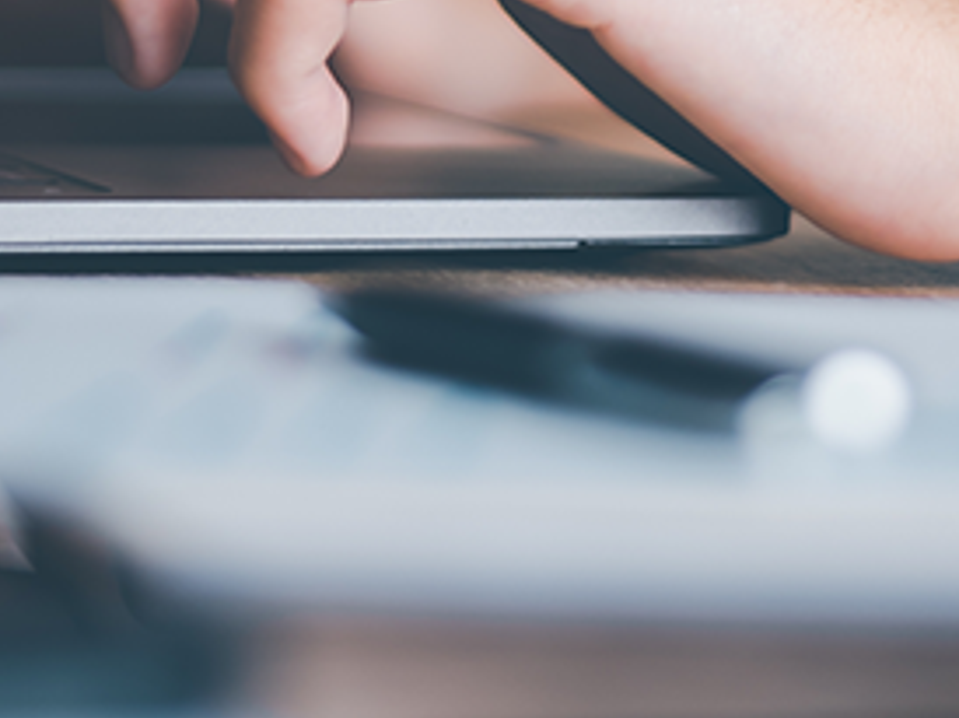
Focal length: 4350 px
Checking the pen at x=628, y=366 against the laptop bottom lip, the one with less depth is the pen.
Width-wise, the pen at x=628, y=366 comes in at 1 cm.
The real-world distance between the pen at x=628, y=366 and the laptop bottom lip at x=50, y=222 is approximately 14 cm.
